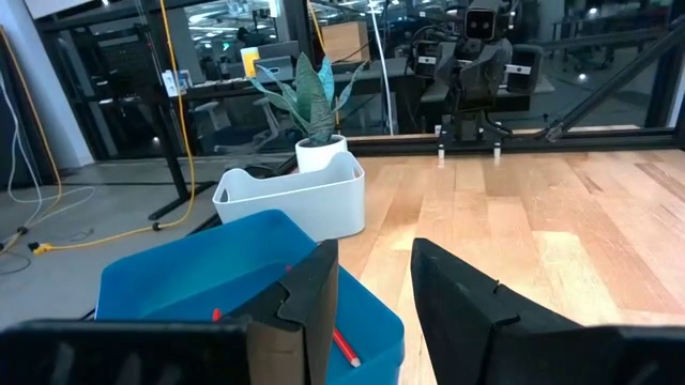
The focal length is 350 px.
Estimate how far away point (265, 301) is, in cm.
6.6
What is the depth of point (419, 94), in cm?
105.4
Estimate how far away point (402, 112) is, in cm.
109.2
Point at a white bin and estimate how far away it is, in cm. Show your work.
Location: (317, 196)
Edges: (218, 214), (364, 191)
Size in pixels = √((364 − 218)² + (214 − 191)²) = 148 px
Real size ≈ 18.2 cm
Distance from the camera = focal length × real size ÷ size in pixels = 350 × 18.2 ÷ 148 = 43.0 cm
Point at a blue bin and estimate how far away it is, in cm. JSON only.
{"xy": [203, 273], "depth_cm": 39.1}
